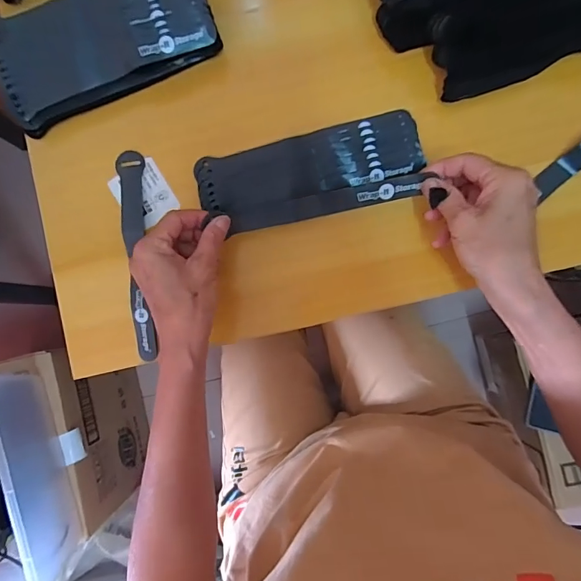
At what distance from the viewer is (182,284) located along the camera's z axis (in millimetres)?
310

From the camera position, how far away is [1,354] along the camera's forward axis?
3.289 ft

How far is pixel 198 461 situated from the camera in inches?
12.71

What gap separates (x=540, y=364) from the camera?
32.1 cm

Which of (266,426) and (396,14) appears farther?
(266,426)

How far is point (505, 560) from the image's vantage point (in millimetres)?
216

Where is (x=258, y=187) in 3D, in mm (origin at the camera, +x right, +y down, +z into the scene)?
(-30, -94, 392)

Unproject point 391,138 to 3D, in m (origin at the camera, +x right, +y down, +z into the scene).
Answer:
(0.089, -0.135, 0.388)

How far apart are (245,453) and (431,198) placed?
0.323m

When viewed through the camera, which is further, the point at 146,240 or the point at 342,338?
the point at 342,338

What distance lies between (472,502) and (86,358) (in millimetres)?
340

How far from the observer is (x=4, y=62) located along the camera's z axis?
36.9 cm

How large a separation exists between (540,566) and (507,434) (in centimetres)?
26.9

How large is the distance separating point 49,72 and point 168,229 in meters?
0.199

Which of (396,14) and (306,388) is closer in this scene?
(396,14)

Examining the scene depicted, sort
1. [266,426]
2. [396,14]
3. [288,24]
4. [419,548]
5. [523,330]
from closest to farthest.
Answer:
1. [419,548]
2. [523,330]
3. [396,14]
4. [288,24]
5. [266,426]

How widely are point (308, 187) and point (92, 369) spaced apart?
0.267 metres

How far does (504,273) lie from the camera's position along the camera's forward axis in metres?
0.306

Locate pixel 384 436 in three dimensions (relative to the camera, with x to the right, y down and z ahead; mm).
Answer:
(82, 128, 380)

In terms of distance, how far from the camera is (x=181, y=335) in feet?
1.016

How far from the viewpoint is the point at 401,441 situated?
36.4 cm

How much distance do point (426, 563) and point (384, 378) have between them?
0.816ft

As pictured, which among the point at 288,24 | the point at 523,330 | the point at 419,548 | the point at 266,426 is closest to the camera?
the point at 419,548
